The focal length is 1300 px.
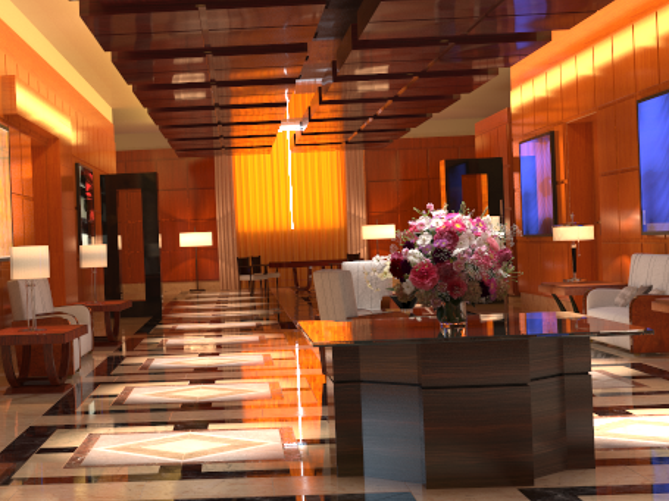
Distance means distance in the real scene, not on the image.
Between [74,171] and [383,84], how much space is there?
5.29m

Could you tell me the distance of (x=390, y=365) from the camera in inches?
262

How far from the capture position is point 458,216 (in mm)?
6980

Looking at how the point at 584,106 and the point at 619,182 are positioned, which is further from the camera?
the point at 584,106

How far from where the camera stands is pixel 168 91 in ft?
56.7

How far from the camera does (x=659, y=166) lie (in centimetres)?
1386

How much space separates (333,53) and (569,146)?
15.3ft

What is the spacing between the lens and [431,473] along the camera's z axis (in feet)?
21.0

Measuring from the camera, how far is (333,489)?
644cm

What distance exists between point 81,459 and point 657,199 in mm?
8207

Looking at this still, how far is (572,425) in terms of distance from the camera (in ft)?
22.5

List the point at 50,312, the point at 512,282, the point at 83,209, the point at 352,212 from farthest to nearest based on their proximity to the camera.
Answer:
the point at 352,212 → the point at 512,282 → the point at 83,209 → the point at 50,312

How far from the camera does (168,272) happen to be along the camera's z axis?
33.8 meters

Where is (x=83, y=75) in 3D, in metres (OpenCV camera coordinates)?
(-4.28, -2.99, 21.89)

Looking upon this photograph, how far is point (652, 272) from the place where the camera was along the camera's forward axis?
44.1 ft

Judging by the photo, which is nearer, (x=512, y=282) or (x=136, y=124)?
(x=512, y=282)

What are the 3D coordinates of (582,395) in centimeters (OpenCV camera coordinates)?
(126, 74, 687)

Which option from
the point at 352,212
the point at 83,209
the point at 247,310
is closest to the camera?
the point at 83,209

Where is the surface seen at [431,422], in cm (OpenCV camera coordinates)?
(46, 83, 641)

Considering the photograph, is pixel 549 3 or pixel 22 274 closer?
pixel 22 274

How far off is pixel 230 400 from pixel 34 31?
329 inches

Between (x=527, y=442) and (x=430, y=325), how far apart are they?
0.94 metres

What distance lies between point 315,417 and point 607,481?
288 centimetres
